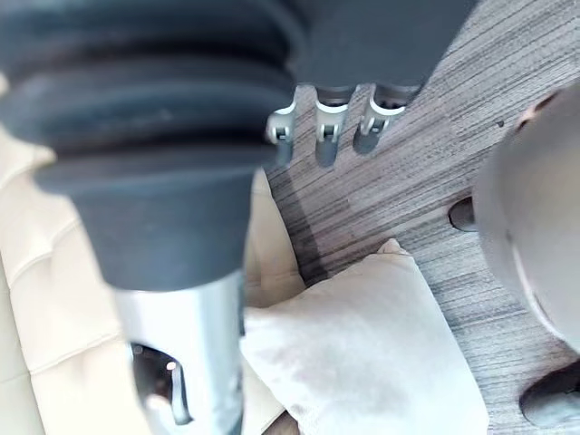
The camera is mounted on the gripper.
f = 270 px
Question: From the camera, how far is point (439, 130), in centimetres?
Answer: Looks like 49.9 centimetres.

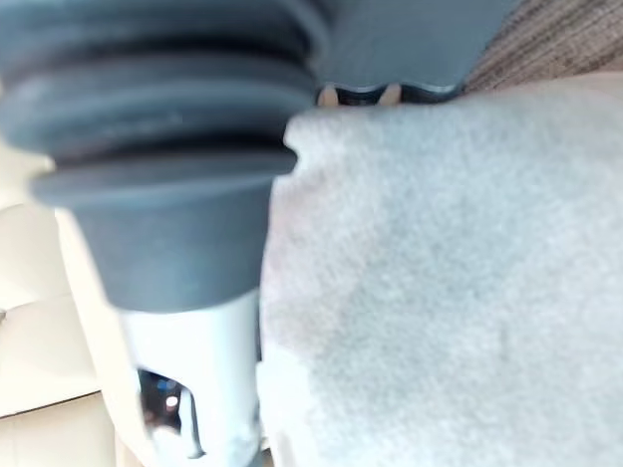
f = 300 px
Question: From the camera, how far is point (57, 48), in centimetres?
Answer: Looks like 4.3 centimetres.

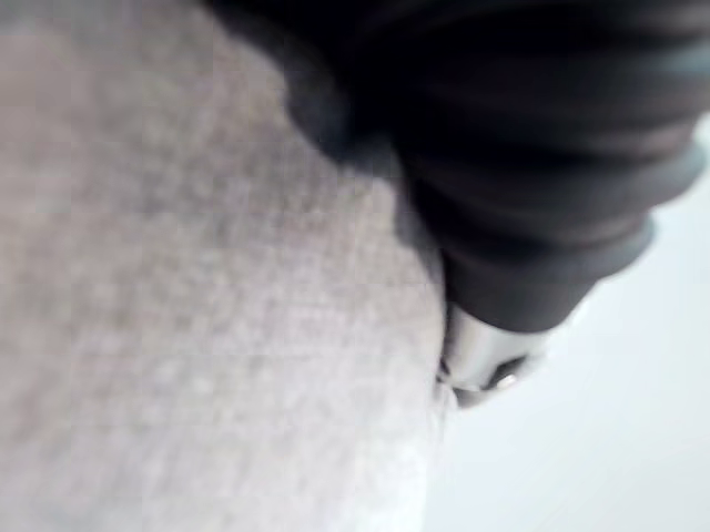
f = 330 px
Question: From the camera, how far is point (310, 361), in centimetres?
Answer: Looks like 5.6 centimetres.

